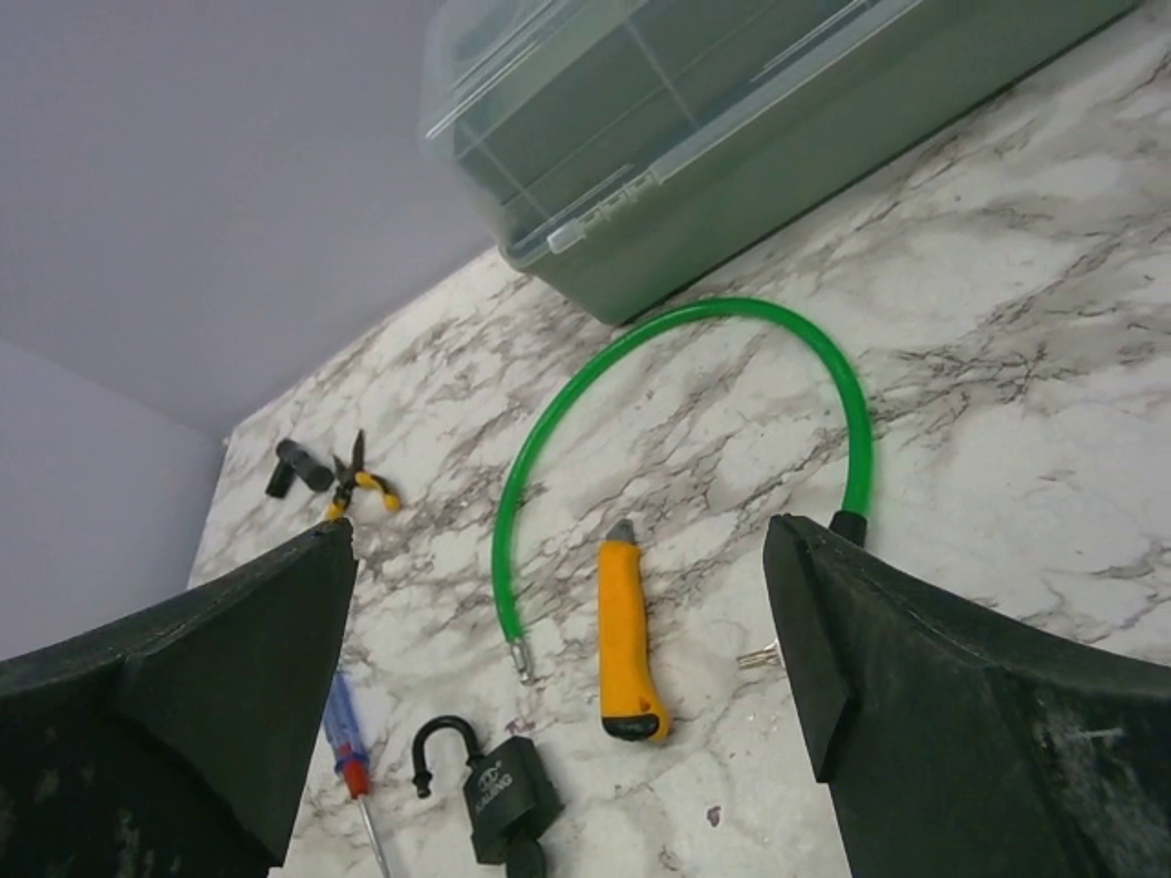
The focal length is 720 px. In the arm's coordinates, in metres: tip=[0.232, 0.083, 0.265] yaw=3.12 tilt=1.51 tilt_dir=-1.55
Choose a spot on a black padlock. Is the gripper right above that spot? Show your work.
Black padlock: at (509, 796)
Where the gripper would land: (925, 754)
Gap right in the image ≈ -0.219 m
Gap up in the image ≈ 0.003 m
Image right, in the arm's axes = (cos(yaw), sin(yaw)) = (cos(3.12), sin(3.12)) = (-1.000, 0.022)
Image up, in the arm's axes = (-sin(yaw), cos(yaw)) = (-0.022, -1.000)
Move = gap right × image right + gap up × image up = -0.219 × (-1.000, 0.022) + 0.003 × (-0.022, -1.000) = (0.219, -0.008) m
Target = tip + move = (0.232, 0.083) + (0.219, -0.008) = (0.451, 0.075) m
Length of the move = √(0.219² + (-0.008)²) = 0.219 m
Lined up (within 0.02 m)? 0.219 ≥ 0.02, so no
